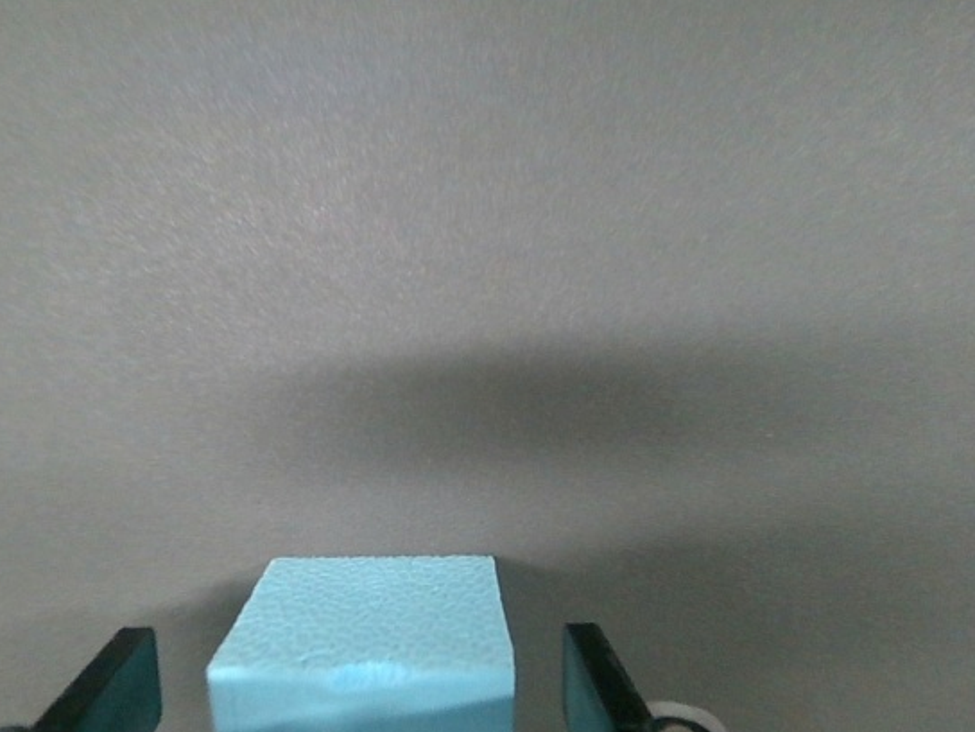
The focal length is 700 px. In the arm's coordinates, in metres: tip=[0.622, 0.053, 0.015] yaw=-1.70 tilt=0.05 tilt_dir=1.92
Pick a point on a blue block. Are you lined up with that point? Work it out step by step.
Blue block: at (368, 686)
Going straight down, the gripper lands at: (363, 670)
Offset right in the picture ≈ 0.005 m
Offset up in the picture ≈ 0.018 m, after correcting for the viewing angle (in raw pixels, the point is below the landing spot)
Picture right, in the arm's axes = (cos(yaw), sin(yaw)) = (cos(-1.70), sin(-1.70)) = (-0.129, -0.992)
Picture up, in the arm's axes = (-sin(yaw), cos(yaw)) = (0.992, -0.129)
Move = offset right · picture right + offset up · picture up = 0.005 · (-0.129, -0.992) + 0.018 · (0.992, -0.129) = (0.017, -0.007) m
Goal = tip + move = (0.622, 0.053) + (0.017, -0.007) = (0.639, 0.046) m
Length of the move = √(0.017² + (-0.007)²) = 0.018 m
Lined up (within 0.02 m)? 0.018 < 0.02, so yes
